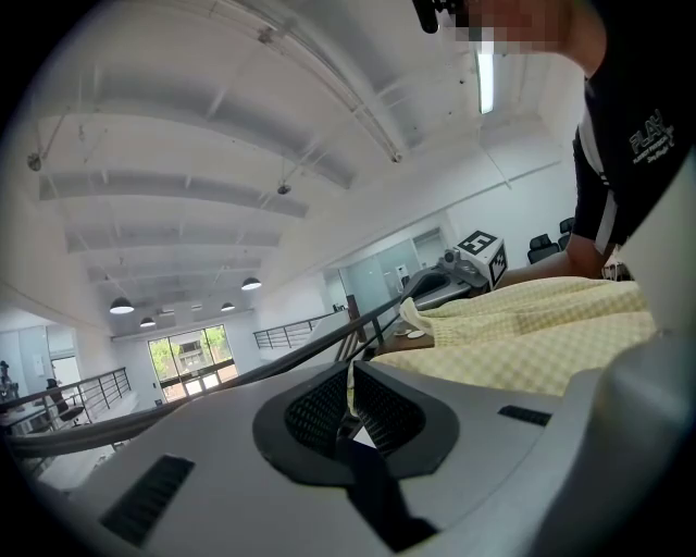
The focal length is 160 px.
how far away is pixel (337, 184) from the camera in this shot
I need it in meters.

I'd estimate 3.224 m.

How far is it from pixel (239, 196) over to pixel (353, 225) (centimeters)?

Somewhere around 258.3 cm.

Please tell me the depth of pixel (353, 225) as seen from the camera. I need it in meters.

It's roughly 3.669 m from the lens.

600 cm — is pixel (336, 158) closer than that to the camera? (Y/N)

Y

